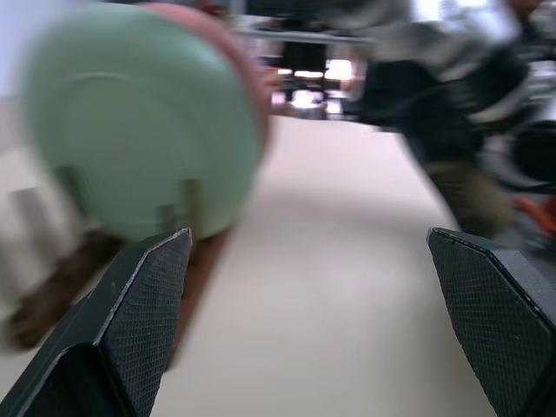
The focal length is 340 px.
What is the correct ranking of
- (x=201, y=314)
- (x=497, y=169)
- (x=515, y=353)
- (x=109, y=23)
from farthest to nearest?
(x=497, y=169)
(x=201, y=314)
(x=109, y=23)
(x=515, y=353)

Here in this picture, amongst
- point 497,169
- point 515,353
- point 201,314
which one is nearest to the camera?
point 515,353

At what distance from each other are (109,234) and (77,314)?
0.27 m

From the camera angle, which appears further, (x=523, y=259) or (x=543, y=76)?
(x=543, y=76)

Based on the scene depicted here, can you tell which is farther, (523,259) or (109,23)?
(109,23)

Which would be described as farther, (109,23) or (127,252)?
(109,23)

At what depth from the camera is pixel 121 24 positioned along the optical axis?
199 mm

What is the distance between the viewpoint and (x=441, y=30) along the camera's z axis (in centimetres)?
27.7

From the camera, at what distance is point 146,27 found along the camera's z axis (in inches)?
7.86

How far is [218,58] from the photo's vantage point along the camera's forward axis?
21.4cm

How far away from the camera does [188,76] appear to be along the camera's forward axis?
21.0cm

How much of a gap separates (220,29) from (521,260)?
0.26 metres

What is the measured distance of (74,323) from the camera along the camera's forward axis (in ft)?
0.19

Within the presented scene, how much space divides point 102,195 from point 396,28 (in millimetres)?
275

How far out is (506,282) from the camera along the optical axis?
0.07 metres

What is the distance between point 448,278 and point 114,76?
8.61 inches

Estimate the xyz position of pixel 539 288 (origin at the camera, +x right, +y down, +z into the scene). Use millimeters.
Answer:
(50, 15, 65)

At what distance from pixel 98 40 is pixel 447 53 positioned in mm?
271

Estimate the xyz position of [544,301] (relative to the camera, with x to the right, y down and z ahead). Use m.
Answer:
(0.049, 0.017, 0.062)

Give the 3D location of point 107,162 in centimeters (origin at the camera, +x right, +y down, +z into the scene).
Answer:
(-12.5, -3.5, 25.1)

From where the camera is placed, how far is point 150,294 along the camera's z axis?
0.240ft

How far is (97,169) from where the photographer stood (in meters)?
0.26

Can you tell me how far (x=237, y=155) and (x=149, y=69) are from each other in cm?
7.8
